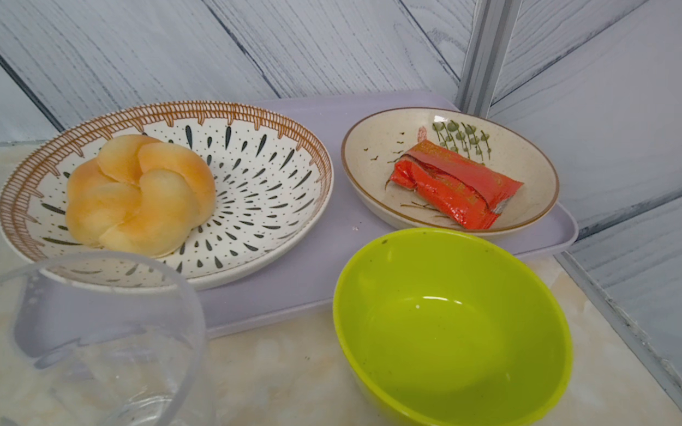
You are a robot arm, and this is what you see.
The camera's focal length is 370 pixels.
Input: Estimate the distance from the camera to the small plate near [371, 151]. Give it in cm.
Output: about 34.0 centimeters
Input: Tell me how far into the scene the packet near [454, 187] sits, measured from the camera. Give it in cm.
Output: about 28.4 centimeters
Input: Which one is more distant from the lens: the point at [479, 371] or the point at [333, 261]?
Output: the point at [333, 261]
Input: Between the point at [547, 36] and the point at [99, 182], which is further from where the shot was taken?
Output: the point at [547, 36]
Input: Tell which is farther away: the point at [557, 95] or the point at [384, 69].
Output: the point at [384, 69]
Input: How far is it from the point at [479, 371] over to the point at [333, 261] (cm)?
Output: about 11.3 centimeters
